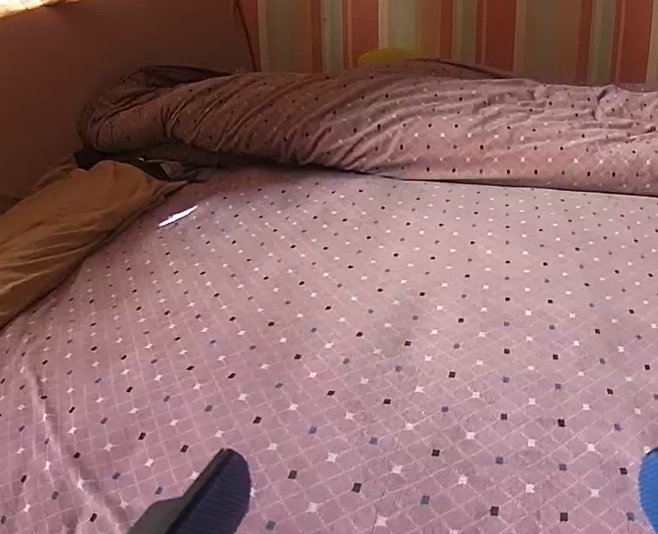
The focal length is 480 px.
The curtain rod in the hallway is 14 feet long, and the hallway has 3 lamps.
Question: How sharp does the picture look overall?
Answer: Somewhat soft and grainy

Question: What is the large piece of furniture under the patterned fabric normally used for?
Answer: Sleeping or resting

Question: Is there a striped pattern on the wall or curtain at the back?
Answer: Yes, the background has vertical stripes.

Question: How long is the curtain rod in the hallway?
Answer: The curtain rod in the hallway is 14 feet long.

Question: Tell me the distance from the viewpoint to the spot at 479,128. In millimeters, please.
Answer: 896mm

